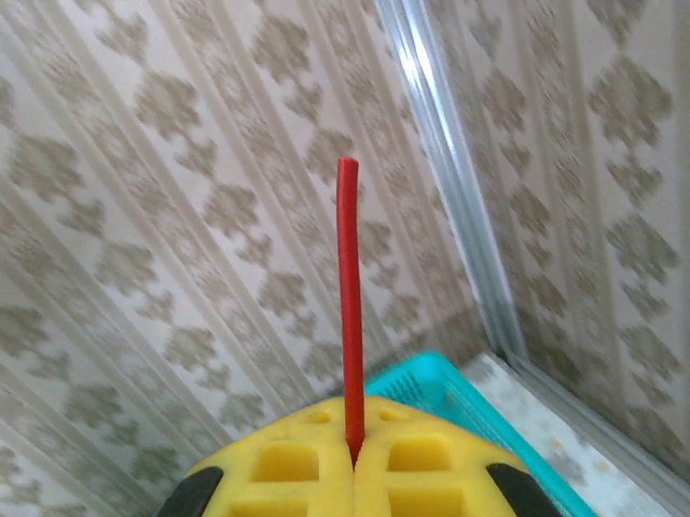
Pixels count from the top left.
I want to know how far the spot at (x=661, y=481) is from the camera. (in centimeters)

49.2

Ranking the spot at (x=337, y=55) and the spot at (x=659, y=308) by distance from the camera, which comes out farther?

spot at (x=337, y=55)

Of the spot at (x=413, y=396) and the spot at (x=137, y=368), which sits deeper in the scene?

spot at (x=413, y=396)

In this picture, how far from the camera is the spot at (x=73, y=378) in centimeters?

52.0

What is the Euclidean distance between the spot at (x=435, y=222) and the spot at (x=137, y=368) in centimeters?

45.5

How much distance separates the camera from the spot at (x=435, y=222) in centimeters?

62.2

